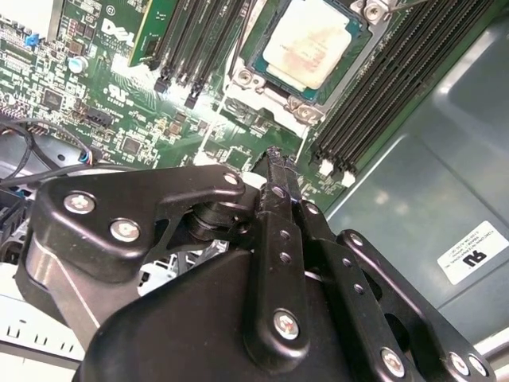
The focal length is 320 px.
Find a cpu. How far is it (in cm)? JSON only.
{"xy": [315, 46], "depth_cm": 18.8}
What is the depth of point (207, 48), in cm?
19.4
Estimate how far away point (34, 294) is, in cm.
7.5
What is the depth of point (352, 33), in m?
0.185
